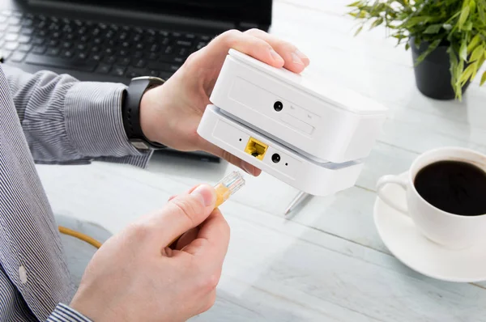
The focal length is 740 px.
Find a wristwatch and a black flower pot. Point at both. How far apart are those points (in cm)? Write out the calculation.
Wristwatch: at (135, 112), depth ≈ 69.1 cm
Black flower pot: at (433, 72), depth ≈ 74.7 cm
Difference in the image plane ≈ 29.8 cm
Depth difference = 74.7 - 69.1 = 5.6 cm
Distance = √(difference in the image plane² + depth difference²) = √(29.8² + 5.6²) = 30.3 cm
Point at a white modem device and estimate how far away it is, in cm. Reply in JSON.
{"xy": [292, 124], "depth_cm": 53.0}
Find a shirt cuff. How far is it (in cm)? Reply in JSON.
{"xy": [100, 123], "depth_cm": 70.2}
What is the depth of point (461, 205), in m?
0.62
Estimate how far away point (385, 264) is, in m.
0.65
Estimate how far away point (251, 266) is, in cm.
64.5
